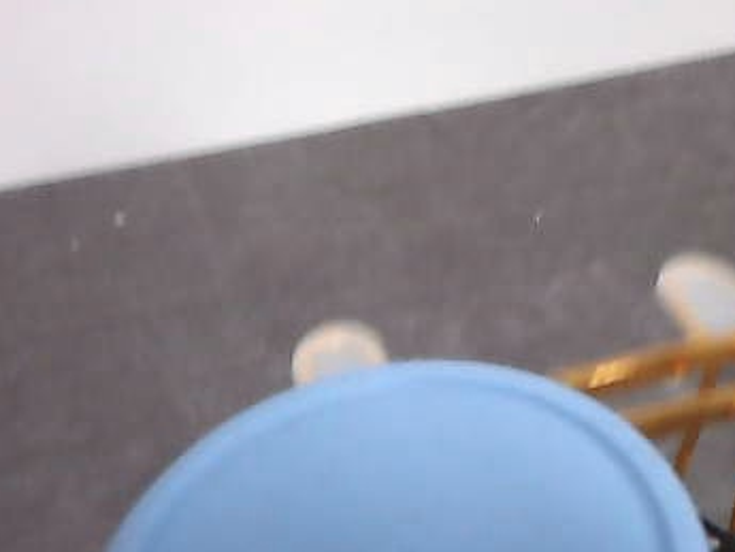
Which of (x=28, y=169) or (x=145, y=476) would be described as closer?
(x=145, y=476)

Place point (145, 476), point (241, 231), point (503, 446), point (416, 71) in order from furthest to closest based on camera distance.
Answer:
1. point (416, 71)
2. point (241, 231)
3. point (145, 476)
4. point (503, 446)

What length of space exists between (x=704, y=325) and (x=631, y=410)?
4.5cm

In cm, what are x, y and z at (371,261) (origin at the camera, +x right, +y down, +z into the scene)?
(0.2, -0.8, 51.4)

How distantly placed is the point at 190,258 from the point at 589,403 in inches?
17.38

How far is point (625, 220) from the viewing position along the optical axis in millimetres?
541

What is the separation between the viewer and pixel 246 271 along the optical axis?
508 millimetres

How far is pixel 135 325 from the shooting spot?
474 millimetres

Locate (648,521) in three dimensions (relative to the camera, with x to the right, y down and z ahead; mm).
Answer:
(26, 22, 85)

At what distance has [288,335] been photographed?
46.4 centimetres

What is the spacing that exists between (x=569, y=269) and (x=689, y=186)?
0.398 ft

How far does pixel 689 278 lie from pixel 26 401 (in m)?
0.317

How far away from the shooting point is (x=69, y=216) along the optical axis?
0.559 m

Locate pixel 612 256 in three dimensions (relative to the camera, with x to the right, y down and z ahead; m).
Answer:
(0.131, -0.010, 0.511)

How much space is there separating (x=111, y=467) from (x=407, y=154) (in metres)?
0.294

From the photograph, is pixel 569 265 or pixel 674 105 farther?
pixel 674 105

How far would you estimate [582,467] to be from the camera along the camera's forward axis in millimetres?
91

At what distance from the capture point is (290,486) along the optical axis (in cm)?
9.4

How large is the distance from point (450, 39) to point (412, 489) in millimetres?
547

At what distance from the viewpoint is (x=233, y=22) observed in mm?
556

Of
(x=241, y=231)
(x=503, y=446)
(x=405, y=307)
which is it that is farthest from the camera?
(x=241, y=231)

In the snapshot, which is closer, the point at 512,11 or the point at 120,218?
the point at 120,218

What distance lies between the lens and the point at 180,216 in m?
0.556
